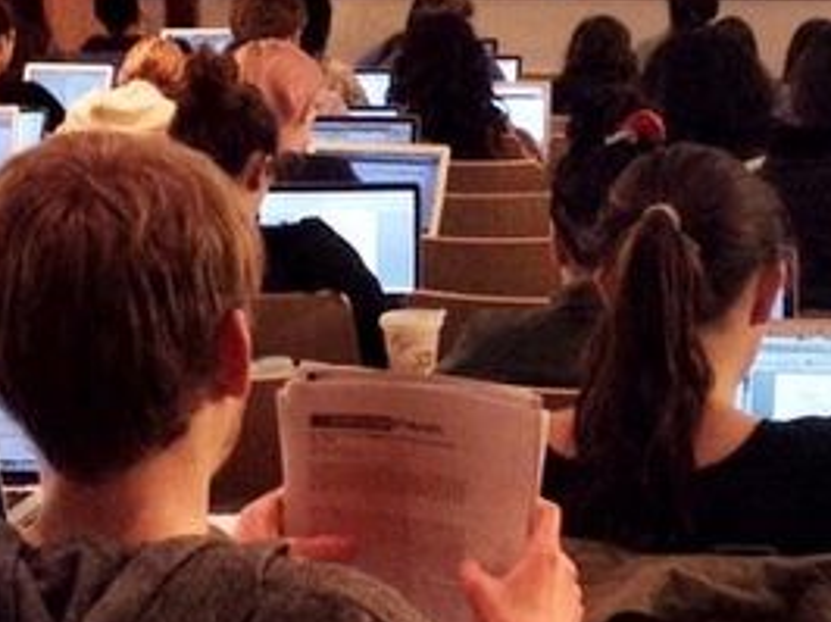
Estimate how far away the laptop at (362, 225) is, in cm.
664.1
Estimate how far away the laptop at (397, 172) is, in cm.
696.9
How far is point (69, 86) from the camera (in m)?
9.250
